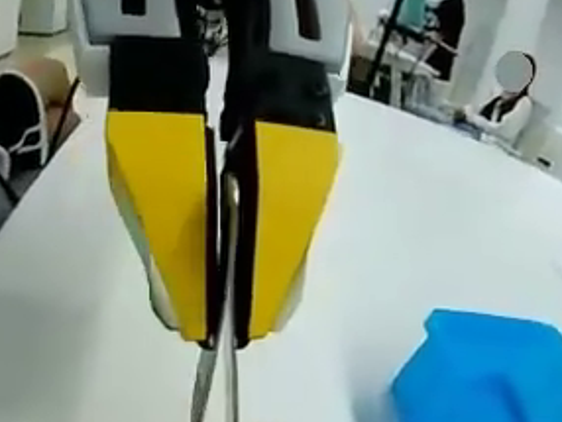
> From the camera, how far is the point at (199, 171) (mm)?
84
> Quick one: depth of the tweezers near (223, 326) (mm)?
86
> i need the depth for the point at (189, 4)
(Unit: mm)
103
